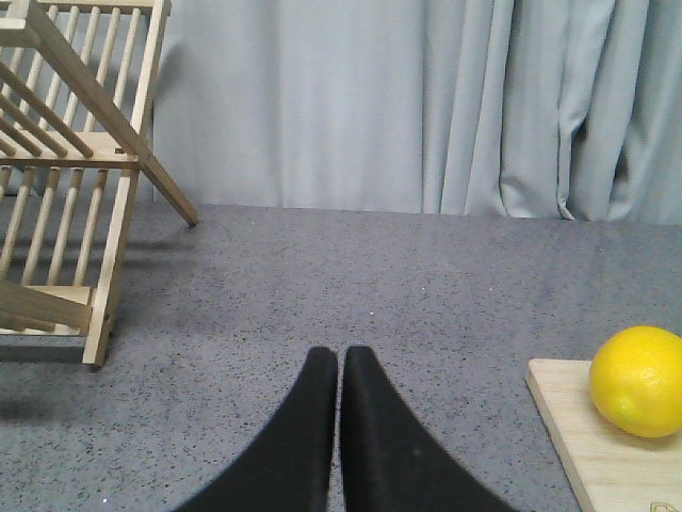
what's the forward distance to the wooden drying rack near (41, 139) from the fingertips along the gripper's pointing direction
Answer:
Approximately 336 mm.
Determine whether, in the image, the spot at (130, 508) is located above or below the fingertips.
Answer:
Below.
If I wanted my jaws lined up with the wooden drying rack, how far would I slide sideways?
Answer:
Left by 239 mm.
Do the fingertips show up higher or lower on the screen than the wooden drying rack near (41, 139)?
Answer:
Lower.
